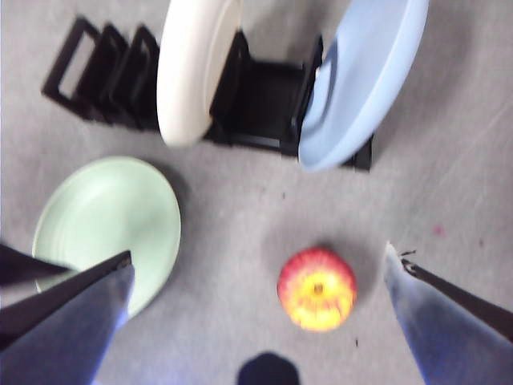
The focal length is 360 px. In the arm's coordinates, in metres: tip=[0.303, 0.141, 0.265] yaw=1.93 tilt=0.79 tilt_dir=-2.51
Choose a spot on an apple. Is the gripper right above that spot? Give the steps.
Apple: pixel (317, 289)
Where the gripper would land: (318, 302)
Error right in the picture ≈ 0.000 m
Error up in the picture ≈ 0.012 m
Picture right, in the arm's axes = (cos(yaw), sin(yaw)) = (cos(1.93), sin(1.93)) = (-0.352, 0.936)
Picture up, in the arm's axes = (-sin(yaw), cos(yaw)) = (-0.936, -0.352)
Move = error right × picture right + error up × picture up = 0.000 × (-0.352, 0.936) + 0.012 × (-0.936, -0.352) = (-0.011, -0.004) m
Target = tip + move = (0.303, 0.141) + (-0.011, -0.004) = (0.292, 0.137) m
Distance to move = √((-0.011)² + (-0.004)²) = 0.012 m
Lined up (within 0.02 m)? 0.012 < 0.02, so yes
